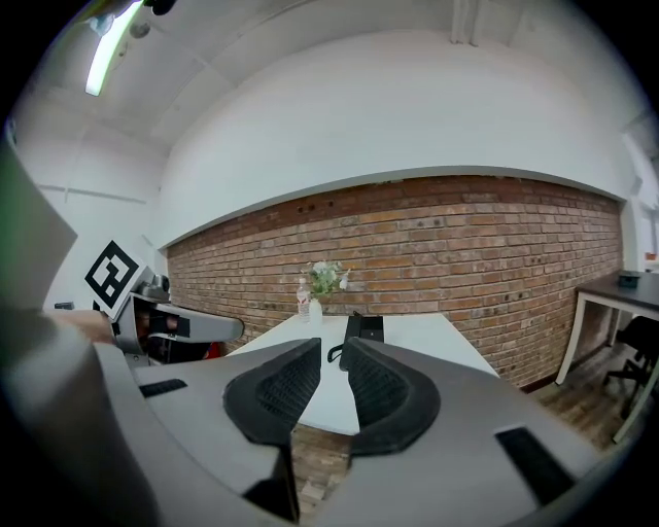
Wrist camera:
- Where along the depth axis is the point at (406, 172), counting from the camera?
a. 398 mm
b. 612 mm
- b. 612 mm
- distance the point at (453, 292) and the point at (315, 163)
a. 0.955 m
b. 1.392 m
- a. 0.955 m
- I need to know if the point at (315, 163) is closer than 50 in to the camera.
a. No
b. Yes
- b. Yes
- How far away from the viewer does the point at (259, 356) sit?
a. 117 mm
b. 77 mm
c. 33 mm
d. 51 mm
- b. 77 mm
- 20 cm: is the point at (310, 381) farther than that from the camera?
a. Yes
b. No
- b. No
